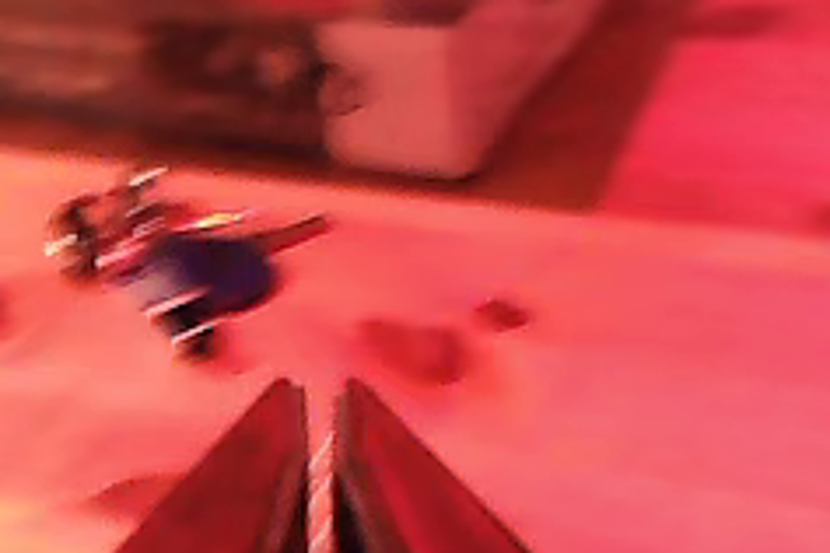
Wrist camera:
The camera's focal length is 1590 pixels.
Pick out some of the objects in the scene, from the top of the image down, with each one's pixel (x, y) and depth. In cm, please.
1. bunch of keys: [187, 267], 48.8 cm
2. small blue object: [225, 274], 48.3 cm

